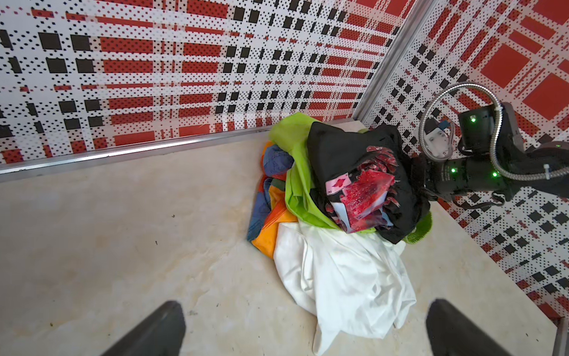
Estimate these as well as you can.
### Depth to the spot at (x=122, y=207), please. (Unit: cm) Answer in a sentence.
The camera sees the spot at (x=122, y=207) at a depth of 41.8cm.

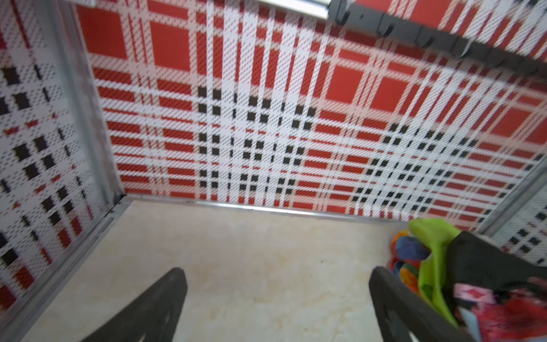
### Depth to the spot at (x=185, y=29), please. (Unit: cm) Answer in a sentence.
The camera sees the spot at (x=185, y=29) at a depth of 35.6cm.

